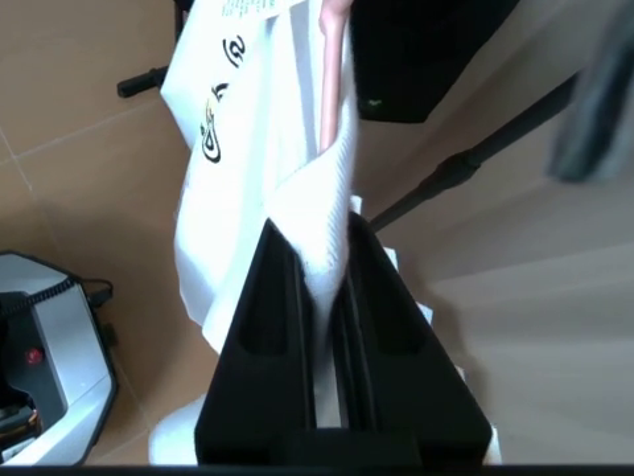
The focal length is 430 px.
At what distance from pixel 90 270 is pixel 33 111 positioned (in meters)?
0.470

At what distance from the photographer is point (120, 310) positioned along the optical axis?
104.3 cm

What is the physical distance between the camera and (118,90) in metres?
1.168

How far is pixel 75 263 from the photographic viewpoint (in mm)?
1035

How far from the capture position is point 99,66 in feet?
3.841

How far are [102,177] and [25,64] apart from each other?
0.398m

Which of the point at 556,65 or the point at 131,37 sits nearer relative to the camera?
the point at 556,65

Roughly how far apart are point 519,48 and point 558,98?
365 mm

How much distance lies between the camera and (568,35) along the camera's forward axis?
59.4 centimetres

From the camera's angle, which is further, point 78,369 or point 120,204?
point 120,204

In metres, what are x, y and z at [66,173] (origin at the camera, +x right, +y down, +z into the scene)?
(-0.669, -0.171, 1.076)

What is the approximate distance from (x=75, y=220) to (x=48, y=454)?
0.563 m

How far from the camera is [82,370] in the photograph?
783mm

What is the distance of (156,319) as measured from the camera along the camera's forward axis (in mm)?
1066

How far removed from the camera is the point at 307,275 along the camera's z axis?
0.107 metres

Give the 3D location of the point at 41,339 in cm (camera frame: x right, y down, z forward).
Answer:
(-53.6, 19.7, 77.6)

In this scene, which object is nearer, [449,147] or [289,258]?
[289,258]

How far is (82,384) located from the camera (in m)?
0.778

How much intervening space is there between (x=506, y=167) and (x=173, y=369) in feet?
2.910

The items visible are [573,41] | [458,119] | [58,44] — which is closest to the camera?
[573,41]

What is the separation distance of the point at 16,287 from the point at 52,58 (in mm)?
720

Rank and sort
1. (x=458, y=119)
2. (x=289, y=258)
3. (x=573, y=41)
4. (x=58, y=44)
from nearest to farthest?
(x=289, y=258) → (x=573, y=41) → (x=458, y=119) → (x=58, y=44)

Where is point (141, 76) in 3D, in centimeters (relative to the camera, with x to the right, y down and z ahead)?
(-50.7, -47.0, 118.6)
